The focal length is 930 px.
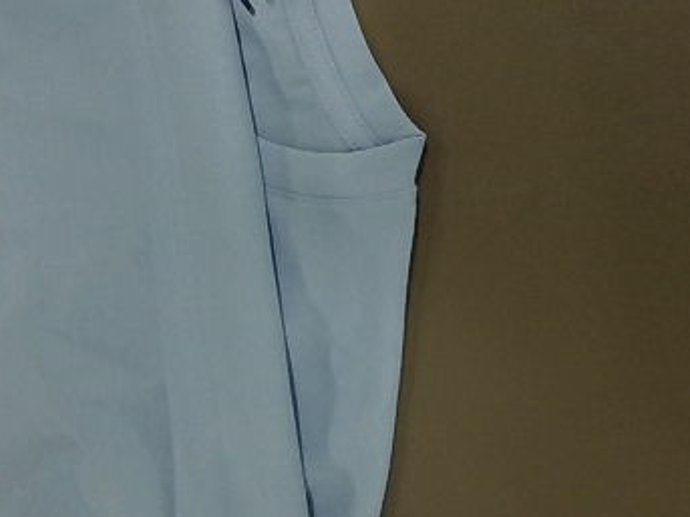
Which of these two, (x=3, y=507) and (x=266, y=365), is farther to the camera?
(x=3, y=507)

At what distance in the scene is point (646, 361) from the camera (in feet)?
0.973

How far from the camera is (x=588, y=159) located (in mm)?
302

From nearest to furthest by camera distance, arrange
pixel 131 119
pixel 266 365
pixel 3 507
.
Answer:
pixel 266 365 → pixel 131 119 → pixel 3 507

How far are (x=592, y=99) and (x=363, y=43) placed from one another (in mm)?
85

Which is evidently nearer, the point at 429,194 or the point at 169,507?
the point at 429,194

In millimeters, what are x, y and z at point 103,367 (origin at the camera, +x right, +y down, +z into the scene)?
(-96, 43, 384)

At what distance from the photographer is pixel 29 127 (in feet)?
1.307

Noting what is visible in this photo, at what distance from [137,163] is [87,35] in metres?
0.059

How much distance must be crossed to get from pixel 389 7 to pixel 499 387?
0.140 m

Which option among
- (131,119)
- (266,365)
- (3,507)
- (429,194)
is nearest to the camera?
(429,194)

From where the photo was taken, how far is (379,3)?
1.089 ft

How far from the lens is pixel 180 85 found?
0.364 m

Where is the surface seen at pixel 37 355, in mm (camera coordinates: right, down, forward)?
(-127, 39, 399)

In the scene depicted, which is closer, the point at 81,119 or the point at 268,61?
the point at 268,61

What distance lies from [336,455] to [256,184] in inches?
4.08

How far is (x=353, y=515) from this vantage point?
0.339 m

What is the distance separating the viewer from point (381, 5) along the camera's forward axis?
332 millimetres

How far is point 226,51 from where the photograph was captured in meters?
0.356

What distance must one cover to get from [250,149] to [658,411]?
17.3 cm

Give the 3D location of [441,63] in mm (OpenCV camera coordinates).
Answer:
(34, -69, 323)

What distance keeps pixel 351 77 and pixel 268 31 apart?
0.132 feet

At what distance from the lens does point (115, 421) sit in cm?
38.2
